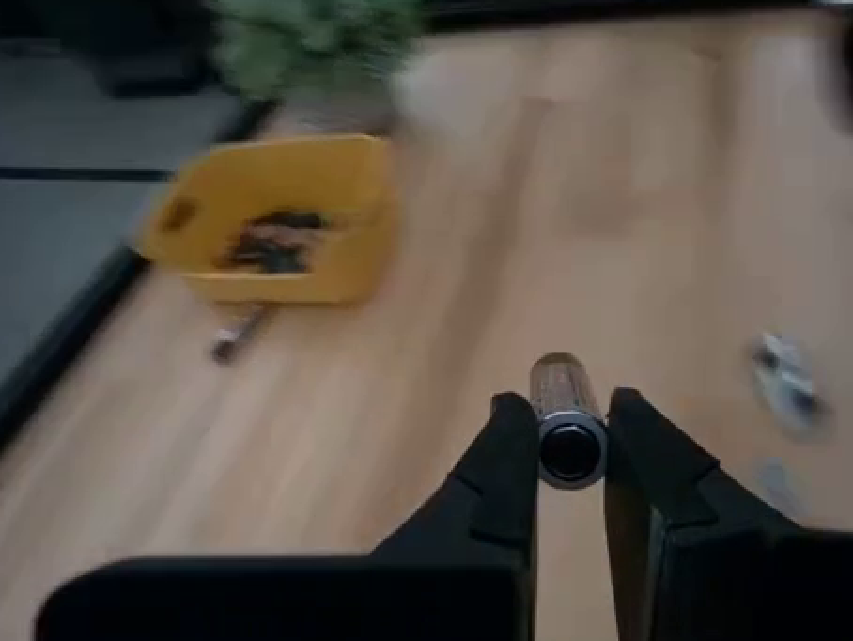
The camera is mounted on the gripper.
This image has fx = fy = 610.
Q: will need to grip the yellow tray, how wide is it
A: around 6.3 inches
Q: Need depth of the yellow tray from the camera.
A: around 16.6 inches
